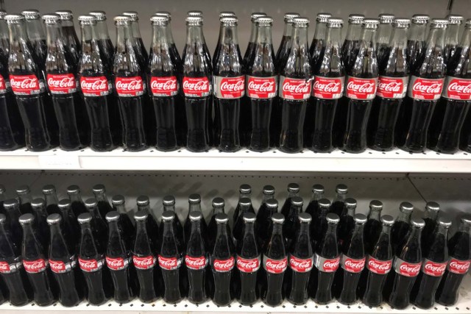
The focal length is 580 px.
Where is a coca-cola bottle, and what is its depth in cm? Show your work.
Position in the image: (96, 87)
Opposite edges: (86, 15), (107, 151)
Size in pixels = sqrt((107 - 86)**2 + (151 - 15)**2) = 138 px
Actual size ~ 24.5 cm
Depth = focal length * actual size / size in pixels = 580 * 24.5 / 138 = 103.0 cm
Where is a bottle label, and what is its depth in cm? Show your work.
Position in the image: (425, 88)
Opposite edges: (408, 88), (442, 88)
Size in pixels = 442 - 408 = 34 px
Actual size ~ 6.1 cm
Depth = focal length * actual size / size in pixels = 580 * 6.1 / 34 = 104.1 cm
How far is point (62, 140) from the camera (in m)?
1.080
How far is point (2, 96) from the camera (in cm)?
106.4
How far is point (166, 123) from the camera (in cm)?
107.4
